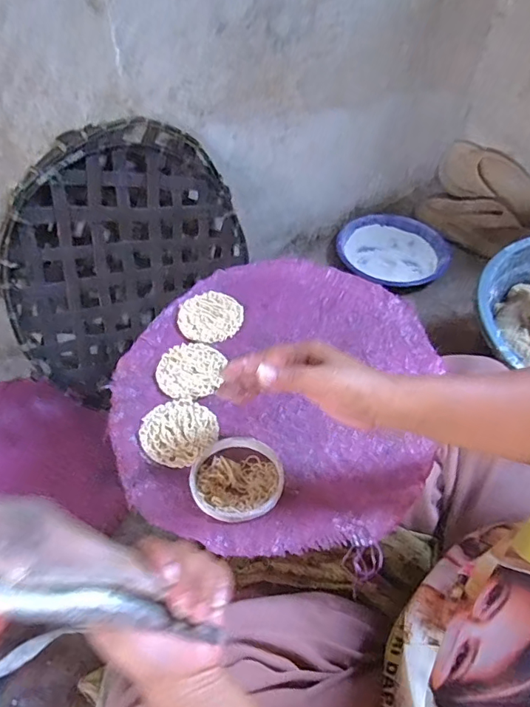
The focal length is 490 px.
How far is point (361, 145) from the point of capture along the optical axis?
991mm

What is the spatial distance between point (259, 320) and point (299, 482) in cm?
22.4

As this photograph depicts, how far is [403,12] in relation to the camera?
0.878 meters

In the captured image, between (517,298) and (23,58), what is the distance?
2.356ft

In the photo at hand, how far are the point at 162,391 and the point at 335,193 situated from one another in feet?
2.153

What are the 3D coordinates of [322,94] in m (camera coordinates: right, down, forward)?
(0.092, -0.402, 0.849)

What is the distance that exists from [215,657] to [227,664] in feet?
0.187

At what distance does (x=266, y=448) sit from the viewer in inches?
18.74

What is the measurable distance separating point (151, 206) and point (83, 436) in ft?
1.161

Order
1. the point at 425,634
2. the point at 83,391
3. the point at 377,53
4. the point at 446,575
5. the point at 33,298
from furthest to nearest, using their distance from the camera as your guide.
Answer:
the point at 377,53 > the point at 83,391 > the point at 33,298 > the point at 446,575 > the point at 425,634

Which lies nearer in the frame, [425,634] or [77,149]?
[425,634]

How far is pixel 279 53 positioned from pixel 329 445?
581 millimetres

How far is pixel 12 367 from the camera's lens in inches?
27.50

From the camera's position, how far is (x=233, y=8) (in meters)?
0.674

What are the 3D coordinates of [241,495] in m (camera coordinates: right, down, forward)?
(-0.022, 0.137, 0.441)

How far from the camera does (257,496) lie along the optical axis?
1.439ft

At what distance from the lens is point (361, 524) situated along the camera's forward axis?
41.8 cm

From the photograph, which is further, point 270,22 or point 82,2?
point 270,22

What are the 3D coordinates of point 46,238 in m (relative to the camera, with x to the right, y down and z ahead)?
(-0.264, -0.129, 0.613)

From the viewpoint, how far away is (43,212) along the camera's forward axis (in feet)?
1.971

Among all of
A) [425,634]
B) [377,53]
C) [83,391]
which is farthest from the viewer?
[377,53]

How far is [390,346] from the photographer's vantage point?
1.884ft

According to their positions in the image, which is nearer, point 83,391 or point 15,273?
point 15,273
